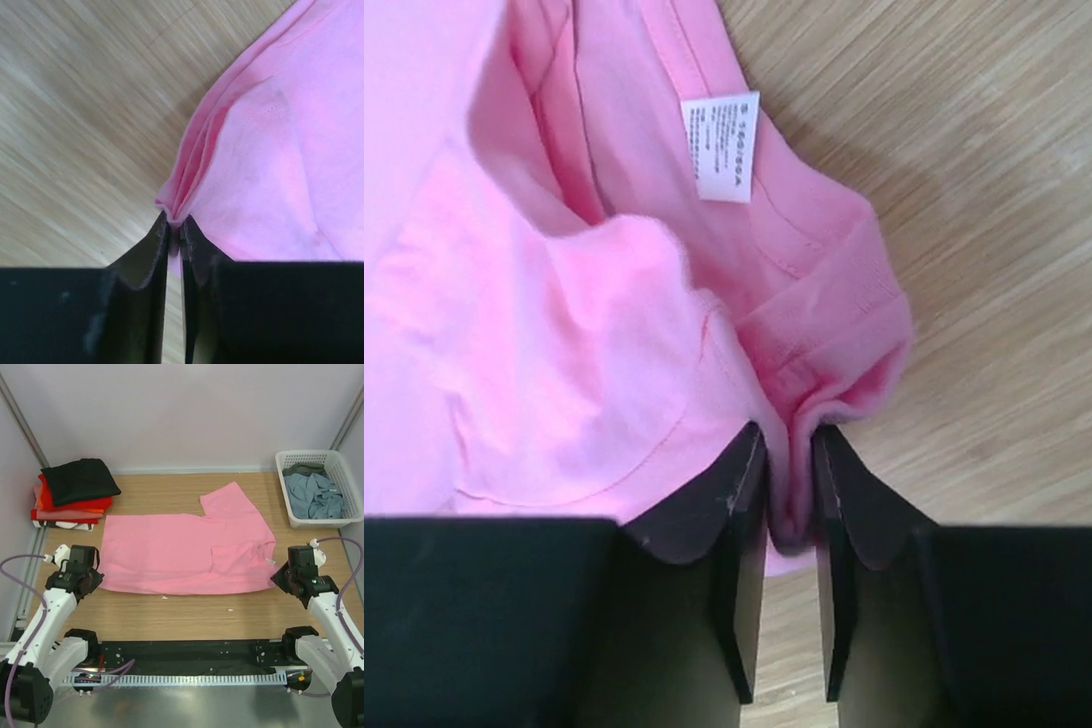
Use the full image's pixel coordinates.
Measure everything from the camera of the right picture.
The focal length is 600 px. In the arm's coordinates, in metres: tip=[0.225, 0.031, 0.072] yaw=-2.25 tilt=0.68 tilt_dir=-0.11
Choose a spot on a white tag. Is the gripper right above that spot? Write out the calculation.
White tag: at (722, 146)
Spot straight below the gripper: (789, 435)
Gap right in the picture ~ -0.049 m
Gap up in the picture ~ 0.070 m
Picture right, in the arm's axes = (cos(yaw), sin(yaw)) = (cos(-2.25), sin(-2.25)) = (-0.628, -0.778)
Picture up, in the arm's axes = (-sin(yaw), cos(yaw)) = (0.778, -0.628)
Move = gap right * picture right + gap up * picture up = -0.049 * (-0.628, -0.778) + 0.070 * (0.778, -0.628) = (0.085, -0.006) m
New position = tip + move = (0.225, 0.031) + (0.085, -0.006) = (0.310, 0.025) m
Distance to move = sqrt(0.085**2 + (-0.006)**2) = 0.085 m
Lined up (within 0.02 m)? 0.085 >= 0.02, so no
